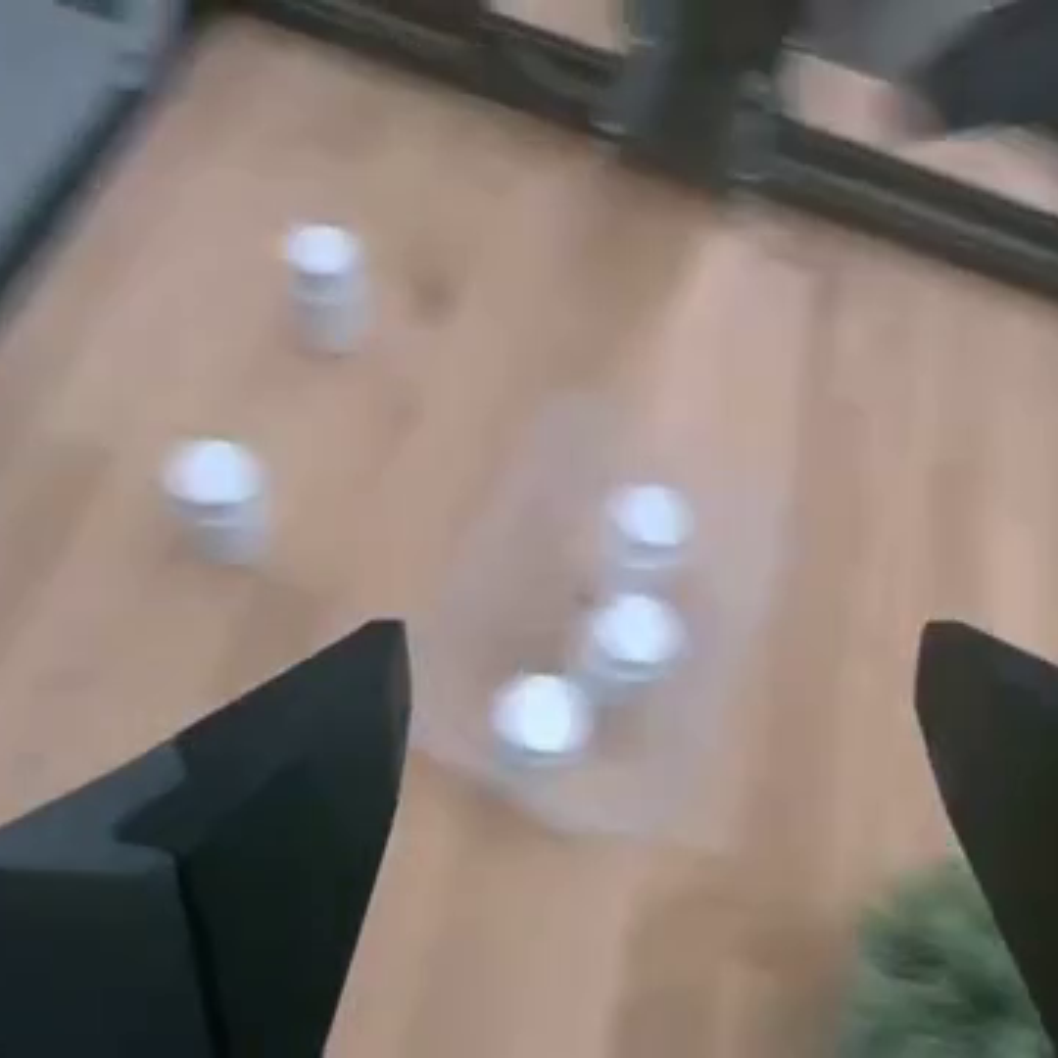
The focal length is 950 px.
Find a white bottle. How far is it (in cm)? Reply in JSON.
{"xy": [213, 471], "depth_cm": 45.0}
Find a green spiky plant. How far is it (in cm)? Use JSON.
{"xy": [938, 1003], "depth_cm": 37.3}
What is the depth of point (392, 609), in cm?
51.1
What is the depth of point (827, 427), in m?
0.63
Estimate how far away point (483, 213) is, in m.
0.66
